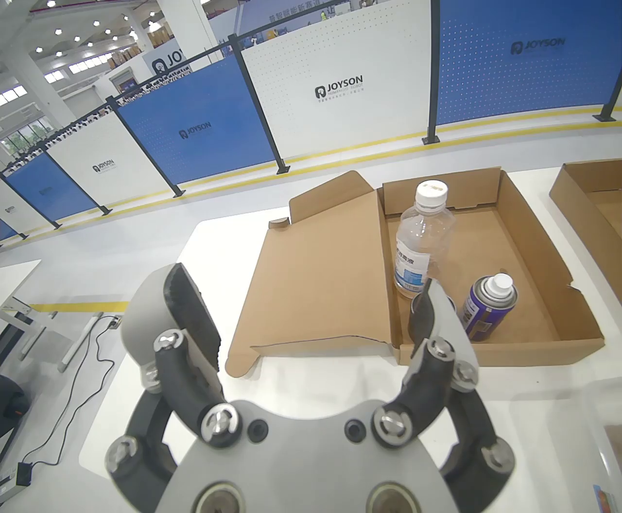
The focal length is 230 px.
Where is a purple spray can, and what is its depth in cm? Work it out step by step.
Position in the image: (488, 305)
Endpoints: (469, 291), (503, 319)
Span in pixels = √((503 − 469)² + (319 − 291)²) = 44 px
True span ≈ 4.5 cm
Distance = focal length × true span / span in pixels = 230 × 4.5 / 44 = 23.5 cm
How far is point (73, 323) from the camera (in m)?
1.823
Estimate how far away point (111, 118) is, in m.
2.292
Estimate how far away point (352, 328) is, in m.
0.307
